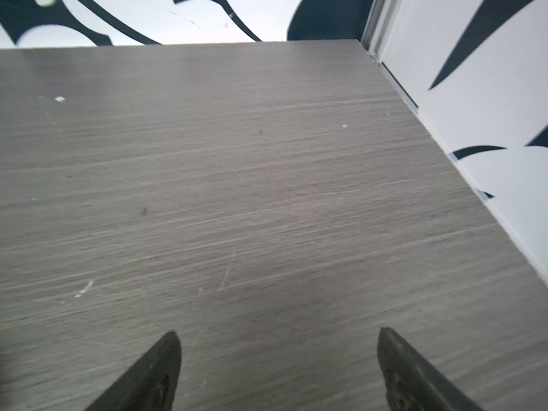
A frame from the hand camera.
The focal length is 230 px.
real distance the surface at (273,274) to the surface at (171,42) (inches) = 15.0
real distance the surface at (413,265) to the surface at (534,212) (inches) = 6.8
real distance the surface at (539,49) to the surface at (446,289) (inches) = 9.5
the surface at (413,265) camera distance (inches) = 7.1
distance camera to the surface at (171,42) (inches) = 14.5
